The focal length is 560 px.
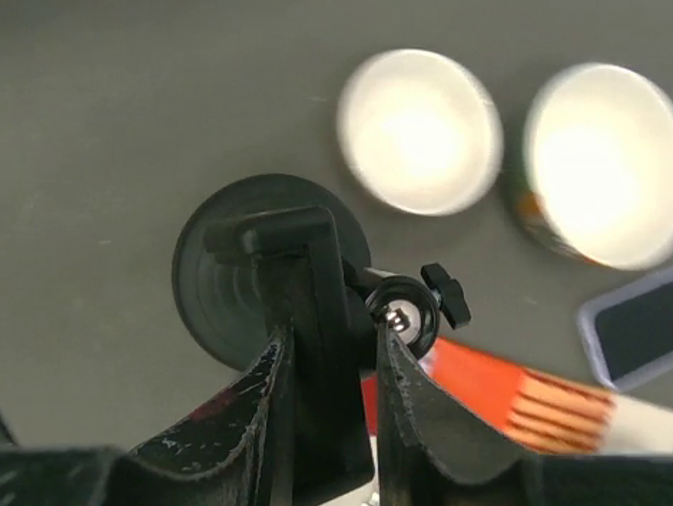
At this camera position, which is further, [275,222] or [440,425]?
[275,222]

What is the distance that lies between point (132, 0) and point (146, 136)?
0.097m

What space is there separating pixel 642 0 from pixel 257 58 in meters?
0.386

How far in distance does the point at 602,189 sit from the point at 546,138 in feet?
0.219

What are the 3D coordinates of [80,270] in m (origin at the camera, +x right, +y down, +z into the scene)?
(-0.166, 0.011, 0.369)

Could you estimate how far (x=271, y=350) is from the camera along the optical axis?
124mm

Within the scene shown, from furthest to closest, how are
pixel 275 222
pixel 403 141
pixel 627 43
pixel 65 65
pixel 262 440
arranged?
pixel 627 43
pixel 403 141
pixel 65 65
pixel 275 222
pixel 262 440

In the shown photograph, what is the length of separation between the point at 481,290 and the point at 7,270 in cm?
33.9

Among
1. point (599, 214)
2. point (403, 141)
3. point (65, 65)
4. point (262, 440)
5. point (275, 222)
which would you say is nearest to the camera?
point (262, 440)

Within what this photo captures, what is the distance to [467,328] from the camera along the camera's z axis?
1.459 ft

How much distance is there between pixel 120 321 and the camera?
373 millimetres

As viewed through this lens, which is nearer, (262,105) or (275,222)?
(275,222)

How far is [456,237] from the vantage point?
0.450 meters

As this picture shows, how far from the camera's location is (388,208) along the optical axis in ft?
1.429

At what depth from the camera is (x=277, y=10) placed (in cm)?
42.5

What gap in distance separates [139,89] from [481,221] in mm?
277

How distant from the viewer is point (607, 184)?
47.4 centimetres

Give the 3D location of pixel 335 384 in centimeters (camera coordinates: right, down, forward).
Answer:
(0.0, 3.2, 13.6)

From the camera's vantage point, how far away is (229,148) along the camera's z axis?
0.405m

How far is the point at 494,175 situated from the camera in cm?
46.4

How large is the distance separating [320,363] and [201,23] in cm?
34.6

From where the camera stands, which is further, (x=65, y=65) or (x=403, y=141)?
(x=403, y=141)

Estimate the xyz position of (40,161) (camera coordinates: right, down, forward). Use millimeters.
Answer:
(-192, -59, 369)
